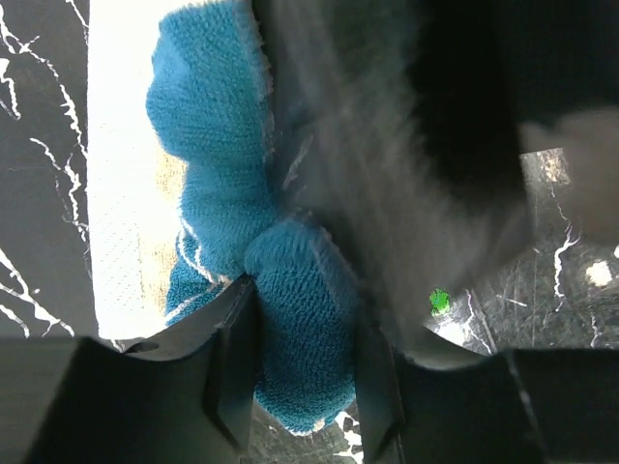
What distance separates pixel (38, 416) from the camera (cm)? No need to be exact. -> 3 centimeters or so.
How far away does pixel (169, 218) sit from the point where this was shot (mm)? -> That's 178 millimeters.
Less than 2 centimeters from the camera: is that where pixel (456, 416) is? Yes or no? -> no
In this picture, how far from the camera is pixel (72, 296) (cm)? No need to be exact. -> It's 19 centimeters away.
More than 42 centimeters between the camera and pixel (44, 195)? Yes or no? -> no
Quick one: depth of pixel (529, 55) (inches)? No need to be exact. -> Somewhere near 3 inches.
